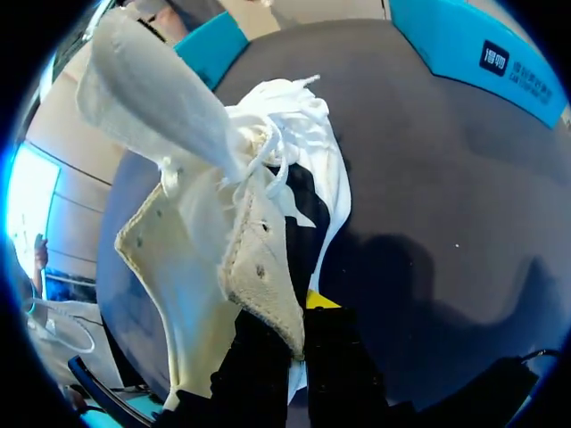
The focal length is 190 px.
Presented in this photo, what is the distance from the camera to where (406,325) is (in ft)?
0.381

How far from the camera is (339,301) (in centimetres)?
14.0

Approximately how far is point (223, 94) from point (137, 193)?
285 mm

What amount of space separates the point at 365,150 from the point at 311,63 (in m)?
0.202

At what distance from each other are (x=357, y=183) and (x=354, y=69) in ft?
0.628

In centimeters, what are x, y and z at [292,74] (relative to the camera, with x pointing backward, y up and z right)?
(-23.3, 22.9, -0.9)

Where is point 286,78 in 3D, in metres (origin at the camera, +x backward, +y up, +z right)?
(-0.233, 0.218, -0.018)

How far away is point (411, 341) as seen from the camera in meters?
0.110

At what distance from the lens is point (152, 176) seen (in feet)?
0.968

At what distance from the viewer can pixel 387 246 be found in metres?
0.138

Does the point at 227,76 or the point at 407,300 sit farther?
the point at 227,76

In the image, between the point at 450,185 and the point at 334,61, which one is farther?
the point at 334,61

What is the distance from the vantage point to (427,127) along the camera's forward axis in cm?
14.8

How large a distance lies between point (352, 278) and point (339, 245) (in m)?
0.030

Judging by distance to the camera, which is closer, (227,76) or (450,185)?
(450,185)

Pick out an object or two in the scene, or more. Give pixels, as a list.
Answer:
- shoe (206,251)

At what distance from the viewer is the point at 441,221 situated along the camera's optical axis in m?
0.126

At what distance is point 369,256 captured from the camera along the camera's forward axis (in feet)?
0.464
